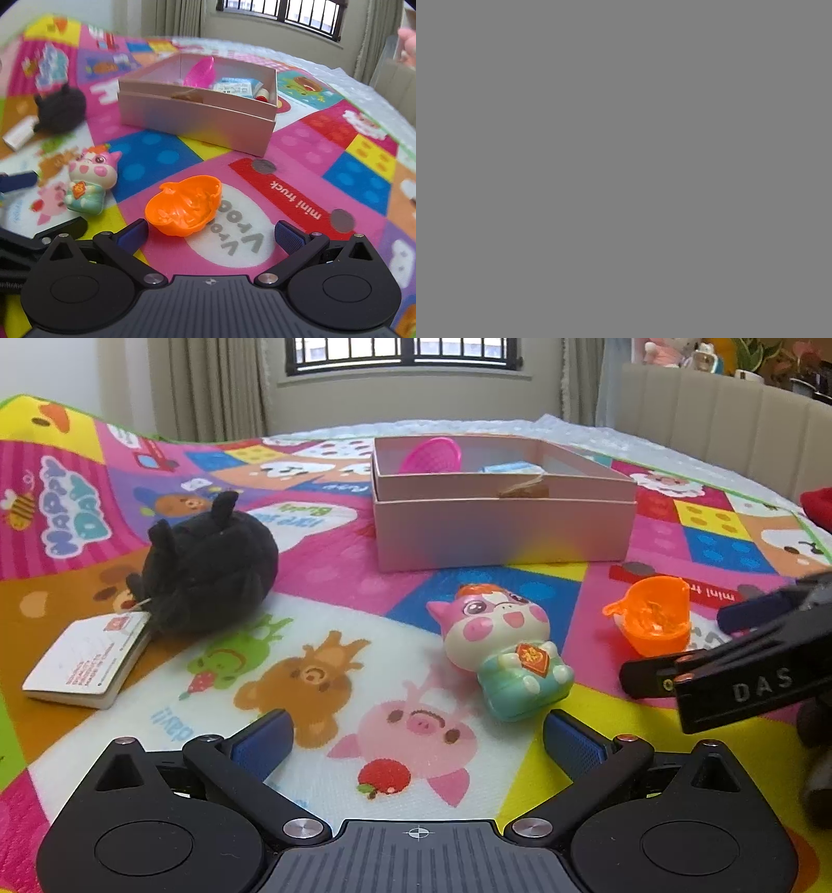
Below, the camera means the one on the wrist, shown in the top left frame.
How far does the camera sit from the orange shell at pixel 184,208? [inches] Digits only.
5.5
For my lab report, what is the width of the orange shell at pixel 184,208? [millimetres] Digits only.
55
